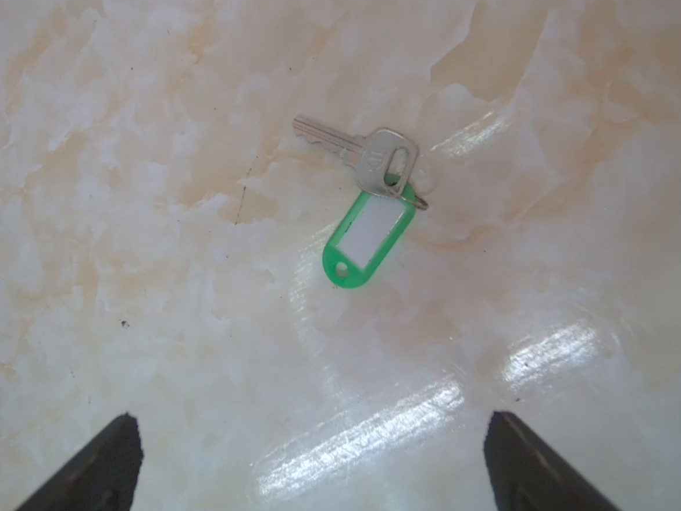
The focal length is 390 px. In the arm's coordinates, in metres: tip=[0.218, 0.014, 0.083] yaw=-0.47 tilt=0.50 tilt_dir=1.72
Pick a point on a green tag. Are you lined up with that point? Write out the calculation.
Green tag: pixel (365, 236)
Where the gripper would land: (361, 328)
Gap right in the image ≈ 0.002 m
Gap up in the image ≈ 0.037 m
Image right, in the arm's axes = (cos(yaw), sin(yaw)) = (cos(-0.47), sin(-0.47)) = (0.892, -0.453)
Image up, in the arm's axes = (-sin(yaw), cos(yaw)) = (0.453, 0.892)
Move = gap right · image right + gap up · image up = 0.002 · (0.892, -0.453) + 0.037 · (0.453, 0.892) = (0.019, 0.032) m
Goal = tip + move = (0.218, 0.014) + (0.019, 0.032) = (0.237, 0.046) m
Length of the move = √(0.019² + 0.032²) = 0.037 m
Lined up (within 0.02 m)? 0.037 ≥ 0.02, so no
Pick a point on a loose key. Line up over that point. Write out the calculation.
Loose key: pixel (355, 152)
Where the gripper would land: (361, 328)
Gap right in the image ≈ -0.003 m
Gap up in the image ≈ 0.069 m
Image right, in the arm's axes = (cos(yaw), sin(yaw)) = (cos(-0.47), sin(-0.47)) = (0.892, -0.453)
Image up, in the arm's axes = (-sin(yaw), cos(yaw)) = (0.453, 0.892)
Move = gap right · image right + gap up · image up = -0.003 · (0.892, -0.453) + 0.069 · (0.453, 0.892) = (0.029, 0.063) m
Goal = tip + move = (0.218, 0.014) + (0.029, 0.063) = (0.247, 0.077) m
Length of the move = √(0.029² + 0.063²) = 0.069 m
Already lined up (within 0.02 m)? 0.069 ≥ 0.02, so no
